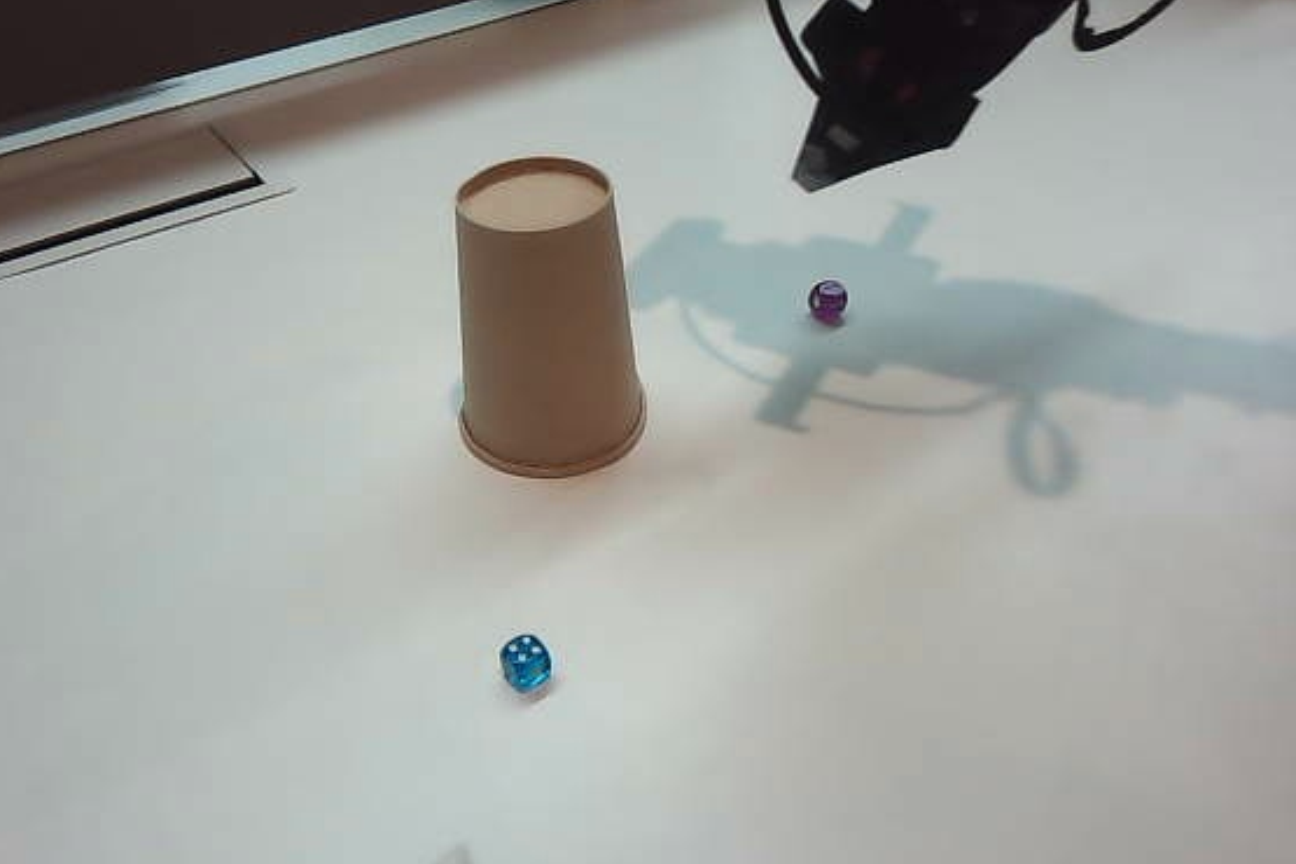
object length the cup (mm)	113
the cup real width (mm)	59
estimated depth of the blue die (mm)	311
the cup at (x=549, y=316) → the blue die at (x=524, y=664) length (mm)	115
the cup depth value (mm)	349
